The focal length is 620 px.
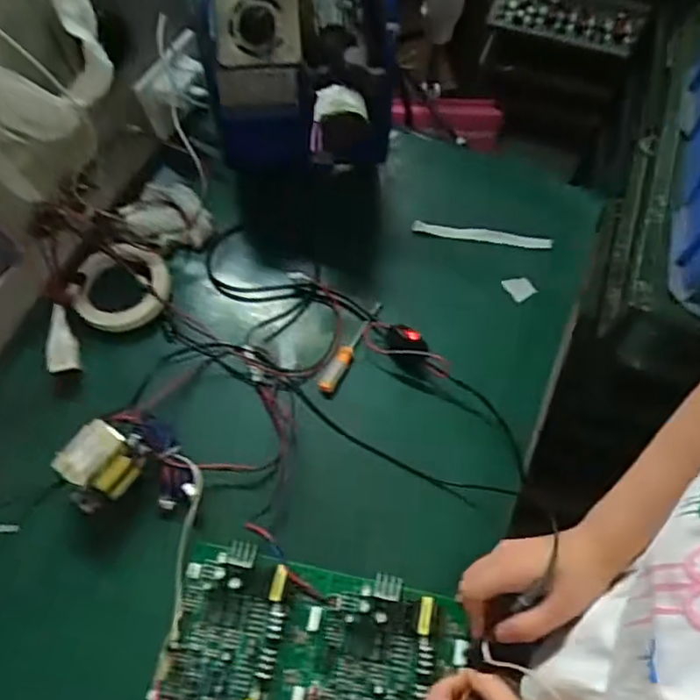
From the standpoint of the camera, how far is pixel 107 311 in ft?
2.153

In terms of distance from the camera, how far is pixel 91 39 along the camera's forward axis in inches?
21.50

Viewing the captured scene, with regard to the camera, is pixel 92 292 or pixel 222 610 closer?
pixel 222 610

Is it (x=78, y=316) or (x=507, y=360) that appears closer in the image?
(x=78, y=316)

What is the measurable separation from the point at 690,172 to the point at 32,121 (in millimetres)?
693

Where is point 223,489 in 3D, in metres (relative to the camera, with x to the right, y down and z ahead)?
(-0.122, 0.134, 0.598)

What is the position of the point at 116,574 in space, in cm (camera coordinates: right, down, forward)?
(-21.2, 20.3, 56.3)

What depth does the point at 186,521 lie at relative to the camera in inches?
23.02

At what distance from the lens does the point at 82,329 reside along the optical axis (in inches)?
25.13

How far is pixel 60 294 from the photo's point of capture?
0.634m

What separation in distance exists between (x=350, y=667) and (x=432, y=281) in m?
0.400

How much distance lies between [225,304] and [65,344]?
0.546ft

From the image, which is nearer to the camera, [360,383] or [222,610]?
[222,610]

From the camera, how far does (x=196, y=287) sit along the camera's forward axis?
27.19 inches

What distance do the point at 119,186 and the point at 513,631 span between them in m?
0.597

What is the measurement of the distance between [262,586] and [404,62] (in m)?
0.827

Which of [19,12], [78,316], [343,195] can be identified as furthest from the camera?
[343,195]

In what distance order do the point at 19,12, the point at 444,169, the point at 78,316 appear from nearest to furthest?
the point at 19,12 → the point at 78,316 → the point at 444,169

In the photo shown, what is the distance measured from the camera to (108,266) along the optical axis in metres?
0.662

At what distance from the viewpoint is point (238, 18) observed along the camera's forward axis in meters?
0.568

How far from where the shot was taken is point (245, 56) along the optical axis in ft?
1.875

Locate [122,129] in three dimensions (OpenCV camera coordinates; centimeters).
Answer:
(-23.9, -23.2, 65.3)

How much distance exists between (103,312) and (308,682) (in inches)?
16.22
